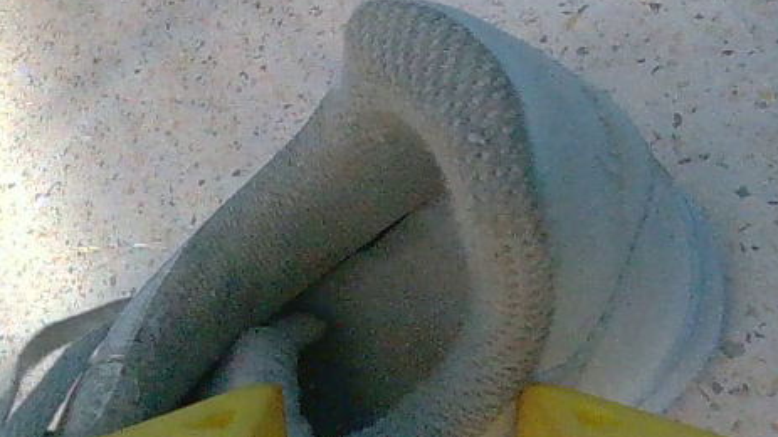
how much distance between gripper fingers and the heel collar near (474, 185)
Measured at the fingertips, my distance to the heel collar near (474, 185) is 3.8 cm.
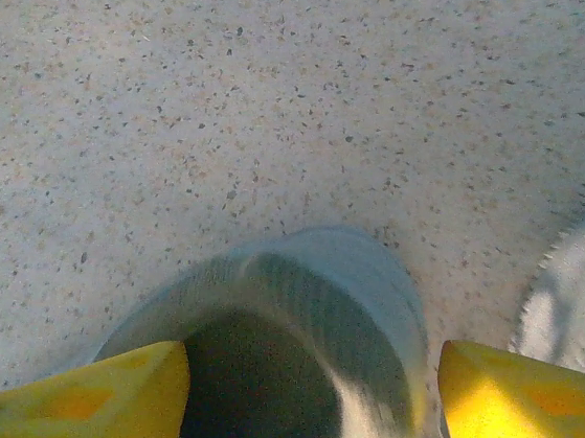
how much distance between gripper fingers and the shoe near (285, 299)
Measured at the fingertips, my distance to the shoe near (285, 299) is 1.7 cm.
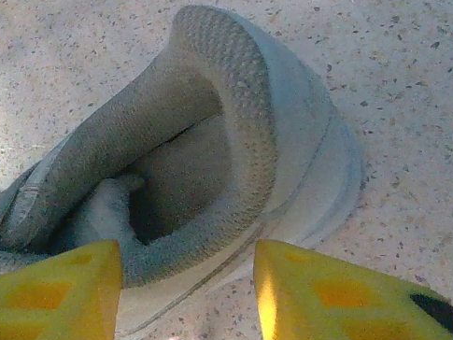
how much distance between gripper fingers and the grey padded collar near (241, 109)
Measured at the fingertips, my distance to the grey padded collar near (241, 109) is 4.2 cm.
